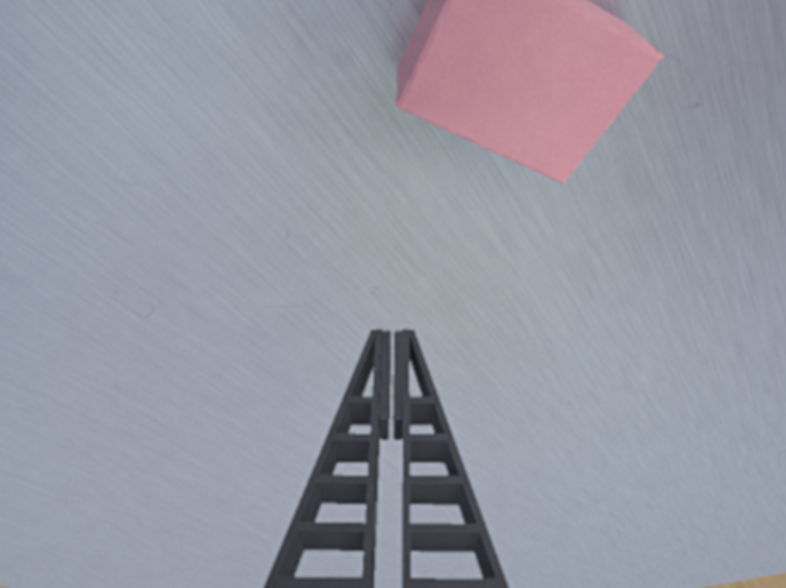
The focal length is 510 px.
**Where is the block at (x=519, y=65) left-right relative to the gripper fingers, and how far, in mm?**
Right 34 millimeters.

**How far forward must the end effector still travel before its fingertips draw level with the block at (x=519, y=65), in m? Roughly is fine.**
0.06 meters.

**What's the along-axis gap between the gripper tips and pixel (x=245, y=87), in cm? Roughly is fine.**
9 centimeters.

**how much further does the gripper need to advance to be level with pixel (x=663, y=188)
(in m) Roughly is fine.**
0.09 meters.

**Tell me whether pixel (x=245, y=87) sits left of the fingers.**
Yes.

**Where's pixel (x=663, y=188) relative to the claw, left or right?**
Right.

